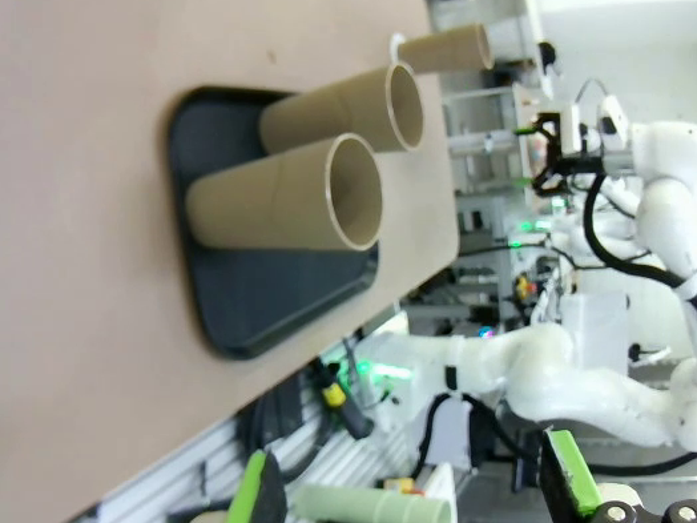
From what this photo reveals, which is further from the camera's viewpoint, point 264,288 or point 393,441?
point 393,441

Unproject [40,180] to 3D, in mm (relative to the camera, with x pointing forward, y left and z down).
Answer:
(293, 219, -59)

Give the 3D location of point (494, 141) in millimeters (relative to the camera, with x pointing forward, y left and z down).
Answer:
(2128, -667, -556)

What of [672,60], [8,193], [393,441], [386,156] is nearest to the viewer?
[8,193]

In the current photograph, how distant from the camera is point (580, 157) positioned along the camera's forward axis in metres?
0.686

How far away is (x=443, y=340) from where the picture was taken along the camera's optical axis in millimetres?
947

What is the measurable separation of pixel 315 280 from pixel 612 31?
4.388 meters

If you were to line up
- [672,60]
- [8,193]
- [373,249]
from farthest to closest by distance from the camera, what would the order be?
[672,60] → [373,249] → [8,193]

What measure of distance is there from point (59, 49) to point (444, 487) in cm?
125.9

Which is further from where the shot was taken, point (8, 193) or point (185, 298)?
point (185, 298)

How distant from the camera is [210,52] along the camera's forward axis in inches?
17.23

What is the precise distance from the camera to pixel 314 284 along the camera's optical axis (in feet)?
1.899

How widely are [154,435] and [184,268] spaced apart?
147mm

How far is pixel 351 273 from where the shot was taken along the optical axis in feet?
2.141

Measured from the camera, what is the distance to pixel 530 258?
2.232 meters

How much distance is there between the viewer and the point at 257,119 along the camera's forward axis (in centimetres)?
49.8

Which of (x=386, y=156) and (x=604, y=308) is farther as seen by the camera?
(x=604, y=308)

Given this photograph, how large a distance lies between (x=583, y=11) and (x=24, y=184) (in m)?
4.104

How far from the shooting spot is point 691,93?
3.762 meters

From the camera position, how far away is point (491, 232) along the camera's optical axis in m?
2.309

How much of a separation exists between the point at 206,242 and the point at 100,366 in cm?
14.3

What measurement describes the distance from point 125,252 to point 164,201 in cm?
5.9

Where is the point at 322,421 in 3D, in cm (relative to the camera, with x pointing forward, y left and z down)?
(83.2, 4.8, 28.3)
